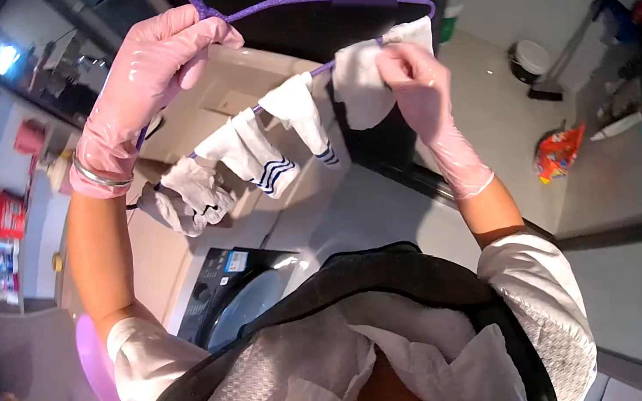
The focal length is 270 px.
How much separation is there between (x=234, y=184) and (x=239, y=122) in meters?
0.43

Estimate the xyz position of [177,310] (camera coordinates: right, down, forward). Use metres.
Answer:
(-0.362, 0.264, 0.551)

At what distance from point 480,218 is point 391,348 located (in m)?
0.21

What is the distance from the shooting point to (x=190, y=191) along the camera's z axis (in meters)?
0.30

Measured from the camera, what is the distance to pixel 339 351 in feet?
0.67

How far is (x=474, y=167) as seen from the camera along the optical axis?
273mm

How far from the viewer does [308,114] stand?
28.1cm

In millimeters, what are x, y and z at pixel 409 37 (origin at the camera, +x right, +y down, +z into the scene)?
(95, -186, 250)

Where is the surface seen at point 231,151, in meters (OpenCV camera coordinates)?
(-0.103, -0.056, 0.291)

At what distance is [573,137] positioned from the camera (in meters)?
0.88

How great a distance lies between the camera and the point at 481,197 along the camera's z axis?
0.935 feet

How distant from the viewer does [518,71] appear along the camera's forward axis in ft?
4.43

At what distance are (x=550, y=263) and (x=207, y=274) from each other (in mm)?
744

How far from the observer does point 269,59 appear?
83.5cm

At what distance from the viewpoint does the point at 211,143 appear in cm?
26.4
